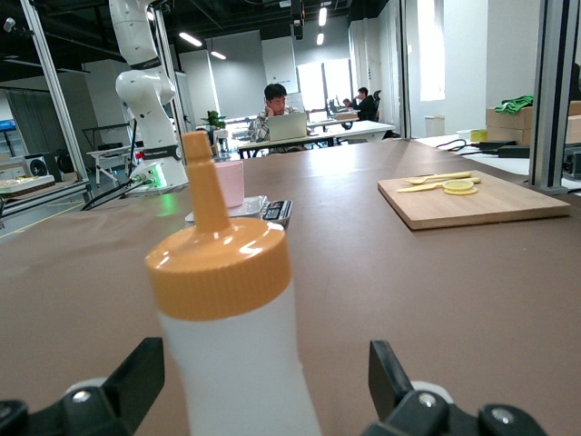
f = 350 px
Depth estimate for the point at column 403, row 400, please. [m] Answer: Approx. 0.109 m
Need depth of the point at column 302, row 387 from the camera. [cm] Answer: Approx. 13.9 cm
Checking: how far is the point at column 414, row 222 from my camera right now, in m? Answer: Approx. 0.554 m
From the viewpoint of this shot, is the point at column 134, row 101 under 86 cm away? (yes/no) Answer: No
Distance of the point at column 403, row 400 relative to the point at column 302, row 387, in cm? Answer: Approx. 4.4 cm
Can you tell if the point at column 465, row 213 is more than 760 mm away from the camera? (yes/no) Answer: No
